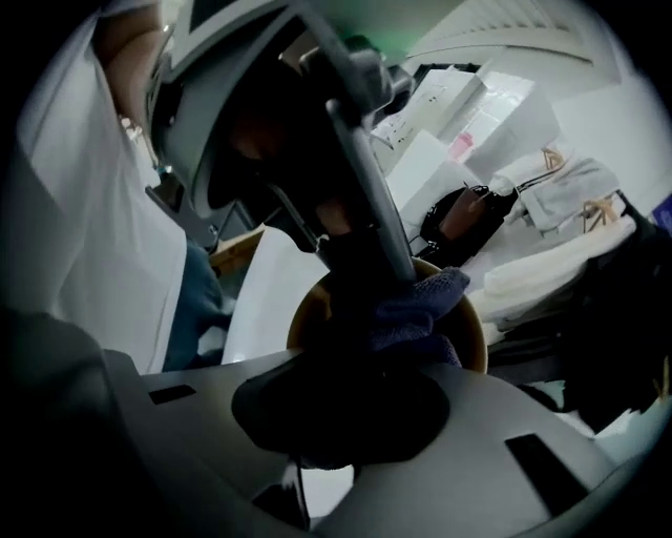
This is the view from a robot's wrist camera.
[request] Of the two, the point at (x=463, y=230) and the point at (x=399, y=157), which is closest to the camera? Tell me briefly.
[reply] The point at (x=463, y=230) is in front.
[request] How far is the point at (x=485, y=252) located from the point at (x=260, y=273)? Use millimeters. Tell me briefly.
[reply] Close to 1149 millimeters.
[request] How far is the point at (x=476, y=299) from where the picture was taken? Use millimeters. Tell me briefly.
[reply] Roughly 507 millimeters.
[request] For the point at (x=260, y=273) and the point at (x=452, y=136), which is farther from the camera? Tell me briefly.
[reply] Farther: the point at (x=452, y=136)
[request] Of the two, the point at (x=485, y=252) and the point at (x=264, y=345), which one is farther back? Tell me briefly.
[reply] The farther one is the point at (x=485, y=252).
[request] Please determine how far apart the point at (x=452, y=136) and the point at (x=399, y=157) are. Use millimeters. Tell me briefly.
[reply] Best guess: 456 millimeters.
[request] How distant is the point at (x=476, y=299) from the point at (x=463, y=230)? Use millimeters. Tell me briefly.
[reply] Straight line: 390 millimeters.
